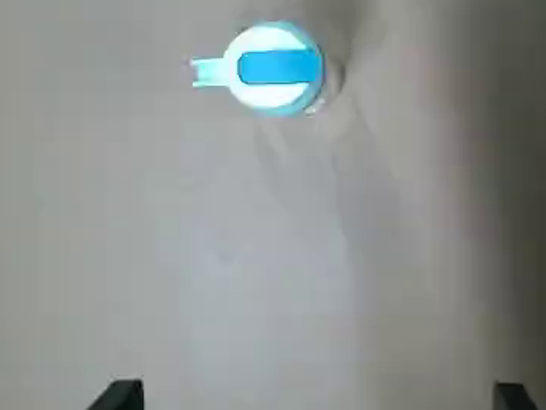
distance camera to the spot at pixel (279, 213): 24.1 in.
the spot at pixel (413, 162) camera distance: 22.9 in.
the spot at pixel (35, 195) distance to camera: 25.5 in.
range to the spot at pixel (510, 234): 22.9 in.
